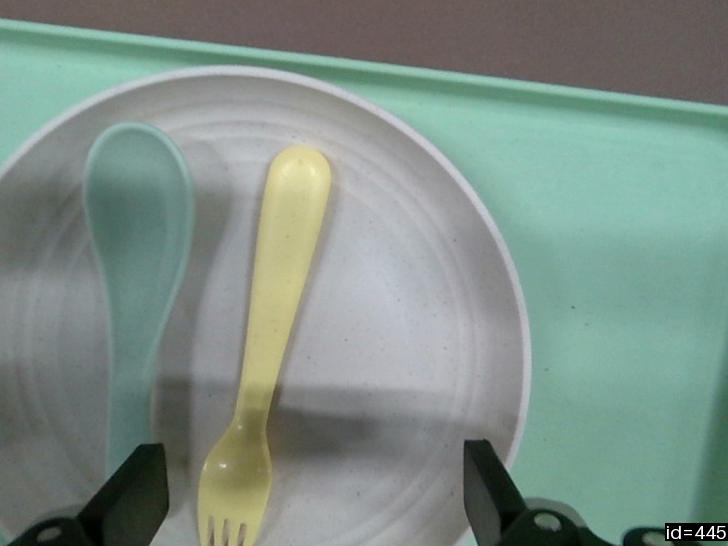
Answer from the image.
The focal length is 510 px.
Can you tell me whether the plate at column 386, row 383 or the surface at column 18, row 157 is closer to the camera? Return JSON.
{"estimate": "surface at column 18, row 157"}
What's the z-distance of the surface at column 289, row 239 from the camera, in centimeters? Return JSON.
{"estimate_cm": 17.5}
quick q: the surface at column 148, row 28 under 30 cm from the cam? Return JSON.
{"estimate": true}
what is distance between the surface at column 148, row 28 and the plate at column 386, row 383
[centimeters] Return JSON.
{"estimate_cm": 15.8}
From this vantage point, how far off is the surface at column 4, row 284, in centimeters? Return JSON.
{"estimate_cm": 17.1}
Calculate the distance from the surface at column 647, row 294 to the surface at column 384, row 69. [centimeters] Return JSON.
{"estimate_cm": 12.9}
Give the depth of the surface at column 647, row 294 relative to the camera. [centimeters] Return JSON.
{"estimate_cm": 19.4}
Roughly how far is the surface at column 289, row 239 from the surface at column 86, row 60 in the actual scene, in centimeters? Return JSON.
{"estimate_cm": 9.9}
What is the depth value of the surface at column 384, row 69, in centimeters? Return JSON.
{"estimate_cm": 17.5}
